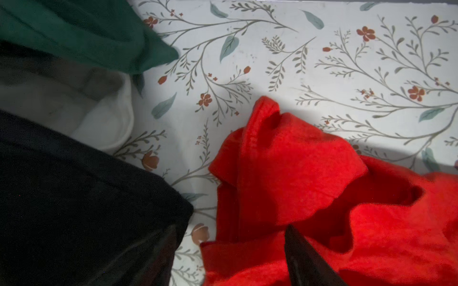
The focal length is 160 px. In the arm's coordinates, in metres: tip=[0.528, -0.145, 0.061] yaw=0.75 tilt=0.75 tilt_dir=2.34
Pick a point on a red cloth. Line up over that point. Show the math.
Red cloth: pixel (374, 215)
Spot straight below the gripper: (228, 225)
Offset right in the image ≈ 0.099 m
Offset up in the image ≈ 0.008 m
Image right, in the arm's axes = (cos(yaw), sin(yaw)) = (cos(0.75), sin(0.75)) = (0.732, 0.682)
Image up, in the arm's axes = (-sin(yaw), cos(yaw)) = (-0.682, 0.732)
Move = offset right · image right + offset up · image up = 0.099 · (0.732, 0.682) + 0.008 · (-0.682, 0.732) = (0.067, 0.073) m
Goal = tip + move = (0.528, -0.145) + (0.067, 0.073) = (0.595, -0.072) m
Length of the move = √(0.067² + 0.073²) = 0.099 m
Lined up before moving (within 0.02 m)? 0.099 ≥ 0.02, so no
